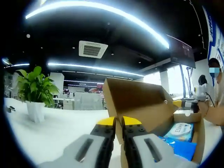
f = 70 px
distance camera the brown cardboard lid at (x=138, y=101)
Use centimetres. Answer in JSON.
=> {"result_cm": 22}
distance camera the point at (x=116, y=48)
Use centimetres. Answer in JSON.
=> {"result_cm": 258}
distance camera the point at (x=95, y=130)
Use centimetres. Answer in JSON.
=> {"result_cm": 7}
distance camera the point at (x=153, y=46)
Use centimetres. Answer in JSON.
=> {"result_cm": 240}
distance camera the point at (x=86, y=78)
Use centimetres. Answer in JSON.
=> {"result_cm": 502}
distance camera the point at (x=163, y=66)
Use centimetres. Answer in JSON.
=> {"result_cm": 390}
